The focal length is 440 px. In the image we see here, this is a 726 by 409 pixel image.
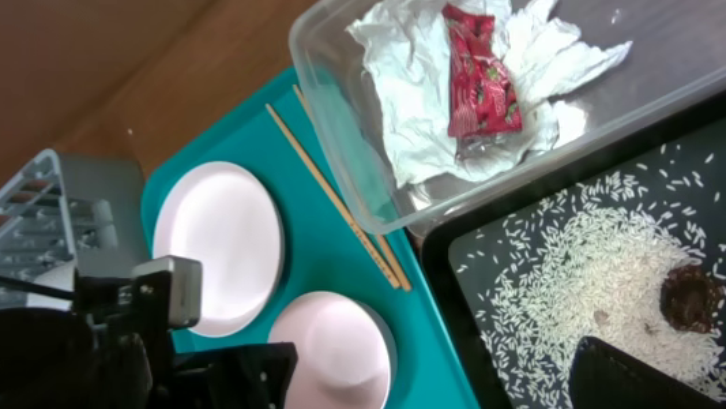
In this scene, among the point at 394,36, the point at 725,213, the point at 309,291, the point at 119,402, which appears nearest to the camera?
the point at 119,402

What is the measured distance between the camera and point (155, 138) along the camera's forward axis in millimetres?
565

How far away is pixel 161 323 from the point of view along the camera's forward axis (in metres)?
0.253

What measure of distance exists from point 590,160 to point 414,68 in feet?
0.521

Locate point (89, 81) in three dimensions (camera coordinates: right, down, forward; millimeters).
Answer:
(-364, -164, 576)

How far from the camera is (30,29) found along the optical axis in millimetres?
473

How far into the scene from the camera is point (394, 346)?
38.4 centimetres

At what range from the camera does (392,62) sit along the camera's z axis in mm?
386

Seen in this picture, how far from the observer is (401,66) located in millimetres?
384

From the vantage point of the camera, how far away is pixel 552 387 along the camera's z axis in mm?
331

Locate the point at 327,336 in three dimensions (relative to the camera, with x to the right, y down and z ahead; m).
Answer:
(-0.033, 0.122, 0.414)

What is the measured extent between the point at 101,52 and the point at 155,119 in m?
0.101

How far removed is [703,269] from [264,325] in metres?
0.374

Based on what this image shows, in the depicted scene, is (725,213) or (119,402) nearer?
(119,402)

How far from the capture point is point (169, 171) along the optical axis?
53.0 cm

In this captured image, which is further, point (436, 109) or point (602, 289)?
point (436, 109)

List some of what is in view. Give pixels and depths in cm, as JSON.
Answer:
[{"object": "crumpled napkin", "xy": [417, 77], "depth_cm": 38.1}, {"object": "red wrapper", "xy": [478, 77], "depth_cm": 33.0}]

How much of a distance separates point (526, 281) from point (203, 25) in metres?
0.472
